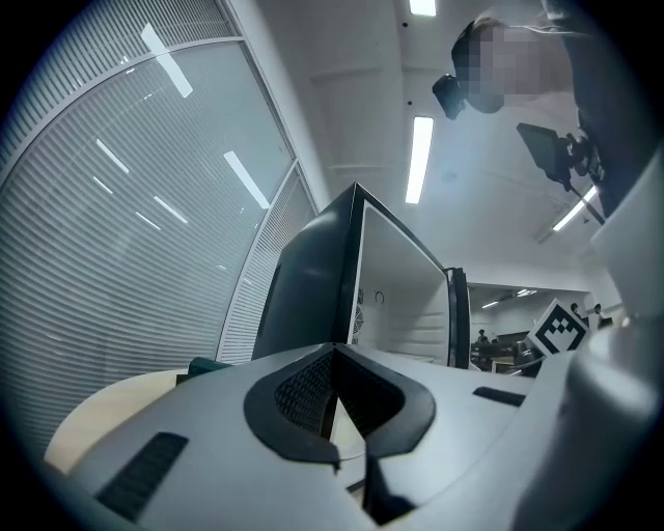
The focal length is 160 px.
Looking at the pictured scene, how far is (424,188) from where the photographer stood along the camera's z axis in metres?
2.033

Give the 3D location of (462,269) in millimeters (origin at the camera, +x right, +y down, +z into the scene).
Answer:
(393, 5, 396)

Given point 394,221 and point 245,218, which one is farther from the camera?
point 245,218

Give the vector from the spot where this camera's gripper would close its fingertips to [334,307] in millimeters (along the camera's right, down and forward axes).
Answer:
(-5, -13, 47)

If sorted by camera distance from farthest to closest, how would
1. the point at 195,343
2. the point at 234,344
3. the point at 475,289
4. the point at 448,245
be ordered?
1. the point at 475,289
2. the point at 448,245
3. the point at 234,344
4. the point at 195,343

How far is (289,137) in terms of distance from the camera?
112.3 cm

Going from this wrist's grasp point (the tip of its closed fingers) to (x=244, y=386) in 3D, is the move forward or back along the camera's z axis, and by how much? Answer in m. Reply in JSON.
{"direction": "back", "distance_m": 0.057}

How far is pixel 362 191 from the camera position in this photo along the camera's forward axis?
23.5 centimetres

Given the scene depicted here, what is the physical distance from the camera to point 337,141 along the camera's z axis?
74.33 inches

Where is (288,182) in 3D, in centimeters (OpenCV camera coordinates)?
(-39.3, -78.0, 129.9)

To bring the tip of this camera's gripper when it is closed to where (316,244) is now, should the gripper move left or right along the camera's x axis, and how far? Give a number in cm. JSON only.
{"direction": "left", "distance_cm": 3.2}

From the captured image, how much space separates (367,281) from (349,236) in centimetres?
32.4

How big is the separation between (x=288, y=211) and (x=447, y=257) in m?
3.223

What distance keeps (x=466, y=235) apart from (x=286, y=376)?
3555mm

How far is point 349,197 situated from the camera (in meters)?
0.224

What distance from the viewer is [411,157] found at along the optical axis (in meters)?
1.494

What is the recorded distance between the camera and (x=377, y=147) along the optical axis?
1.821 metres

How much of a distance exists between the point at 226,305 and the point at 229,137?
3.118ft

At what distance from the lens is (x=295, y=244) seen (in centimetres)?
37.2

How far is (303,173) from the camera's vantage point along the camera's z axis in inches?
57.54

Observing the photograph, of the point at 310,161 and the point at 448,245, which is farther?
the point at 448,245

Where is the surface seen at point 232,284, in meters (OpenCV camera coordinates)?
(-0.564, 0.098, 0.805)

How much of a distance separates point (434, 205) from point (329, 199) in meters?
1.730

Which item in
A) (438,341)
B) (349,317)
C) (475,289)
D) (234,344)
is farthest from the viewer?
(475,289)

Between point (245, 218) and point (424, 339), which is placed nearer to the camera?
point (424, 339)

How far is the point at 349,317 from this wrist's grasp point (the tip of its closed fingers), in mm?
52

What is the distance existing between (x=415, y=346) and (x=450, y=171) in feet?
8.066
